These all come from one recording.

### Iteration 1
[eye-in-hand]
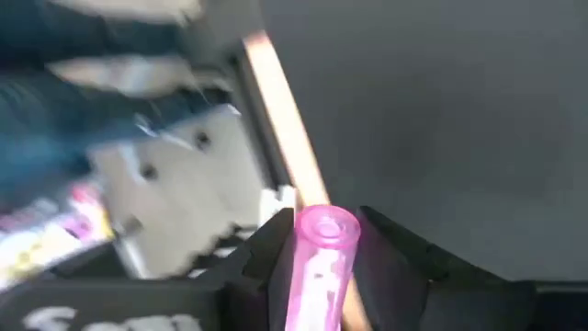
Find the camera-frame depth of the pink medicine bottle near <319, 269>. The depth is 9.4 cm.
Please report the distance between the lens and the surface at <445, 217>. It's roughly 13.8 cm from the lens.

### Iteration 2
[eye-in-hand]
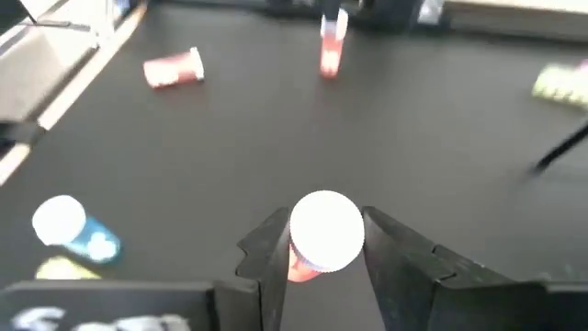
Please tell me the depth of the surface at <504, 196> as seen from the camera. Roughly 27.6 cm.
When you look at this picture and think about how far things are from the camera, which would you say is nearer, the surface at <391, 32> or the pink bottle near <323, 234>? The pink bottle near <323, 234> sits closer.
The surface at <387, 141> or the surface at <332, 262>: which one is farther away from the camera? It's the surface at <387, 141>.

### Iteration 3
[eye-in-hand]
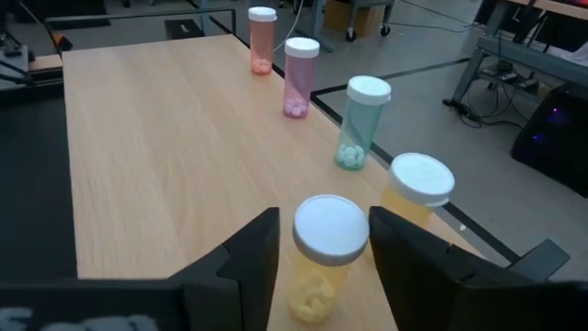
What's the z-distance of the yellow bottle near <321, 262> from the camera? It's about 10.1 cm away.
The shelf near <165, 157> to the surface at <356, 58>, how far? Looks like 308.7 cm.
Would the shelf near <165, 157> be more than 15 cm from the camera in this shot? yes

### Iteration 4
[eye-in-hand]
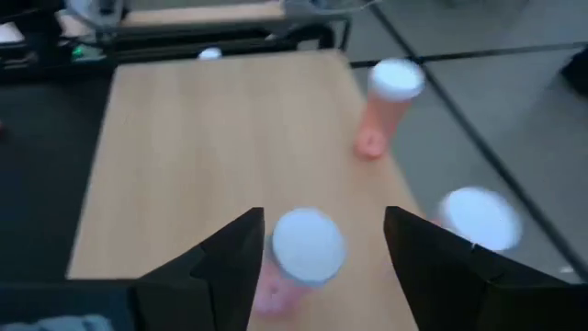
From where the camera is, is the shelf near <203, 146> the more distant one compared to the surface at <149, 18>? no
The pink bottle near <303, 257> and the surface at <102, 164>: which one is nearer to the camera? The pink bottle near <303, 257>, I think.
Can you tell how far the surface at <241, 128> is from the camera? Its depth is about 21.5 cm.
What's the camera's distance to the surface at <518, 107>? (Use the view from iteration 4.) The camera is 180.1 cm from the surface at <518, 107>.
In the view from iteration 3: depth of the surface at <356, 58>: 300.7 cm.
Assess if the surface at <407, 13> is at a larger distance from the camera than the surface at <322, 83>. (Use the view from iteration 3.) yes
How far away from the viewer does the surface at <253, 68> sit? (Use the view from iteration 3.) I'd estimate 32.2 cm.
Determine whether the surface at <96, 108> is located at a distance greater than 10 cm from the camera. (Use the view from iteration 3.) yes
